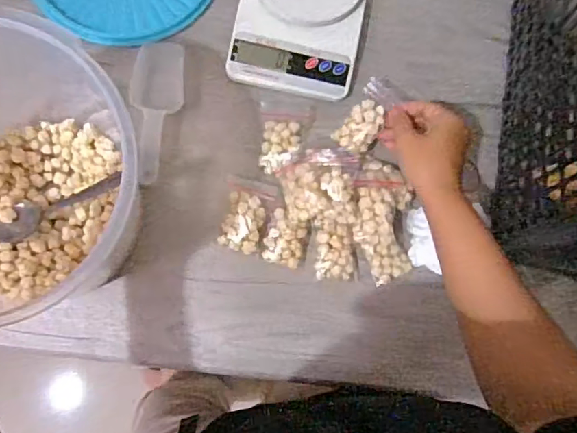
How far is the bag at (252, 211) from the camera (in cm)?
51.4
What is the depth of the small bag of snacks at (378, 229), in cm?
49.9
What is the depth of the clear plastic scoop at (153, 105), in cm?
50.9
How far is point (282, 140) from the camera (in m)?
0.513
